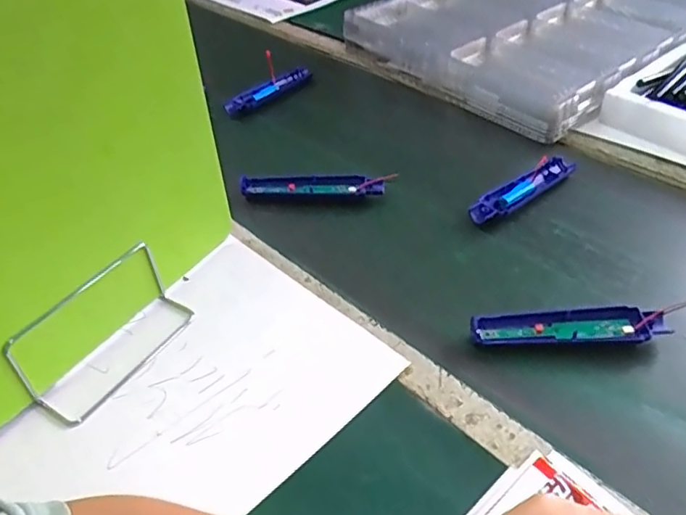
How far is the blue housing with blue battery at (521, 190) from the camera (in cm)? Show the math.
Endpoints: (475, 224), (572, 163)
Actual span ≈ 13.5 cm
Apparent span = √((572 − 475)² + (224 − 163)²) = 115 px
Focal length ≈ 580 px
Depth = focal length × actual span ÷ apparent span = 580 × 13.5 ÷ 115 = 68.1 cm
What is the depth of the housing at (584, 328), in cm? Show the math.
Endpoints: (469, 327), (665, 324)
Actual span ≈ 17.7 cm
Apparent span = √((665 − 469)² + (327 − 324)²) = 196 px
Depth = focal length × actual span ÷ apparent span = 580 × 17.7 ÷ 196 = 52.4 cm
